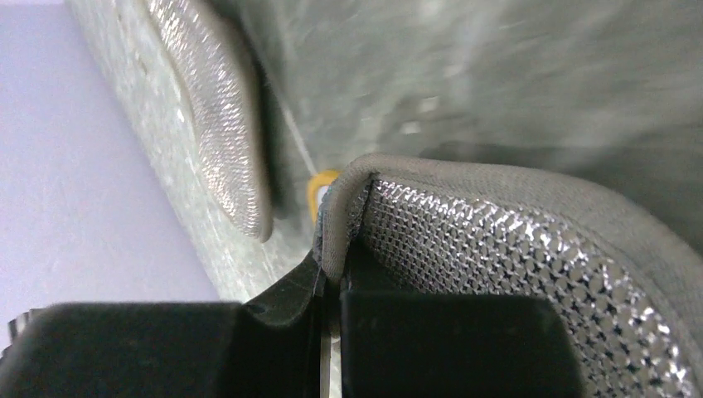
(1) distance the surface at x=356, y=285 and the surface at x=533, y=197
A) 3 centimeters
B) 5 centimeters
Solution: B
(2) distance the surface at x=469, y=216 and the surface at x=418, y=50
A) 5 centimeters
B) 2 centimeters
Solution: A
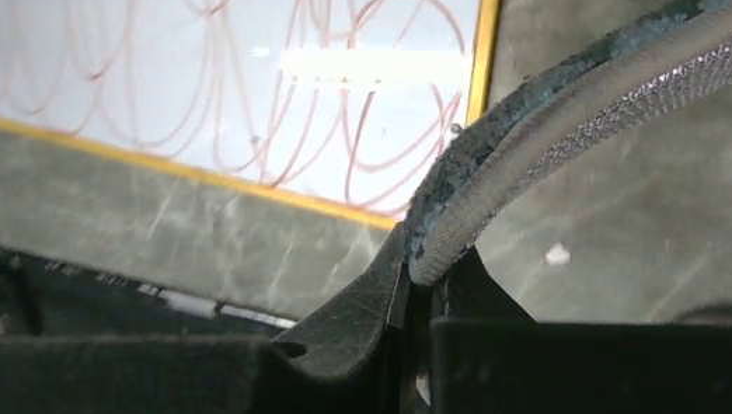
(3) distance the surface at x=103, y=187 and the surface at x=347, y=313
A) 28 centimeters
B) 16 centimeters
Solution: A
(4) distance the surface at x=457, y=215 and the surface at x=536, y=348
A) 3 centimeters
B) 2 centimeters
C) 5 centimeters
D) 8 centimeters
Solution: D
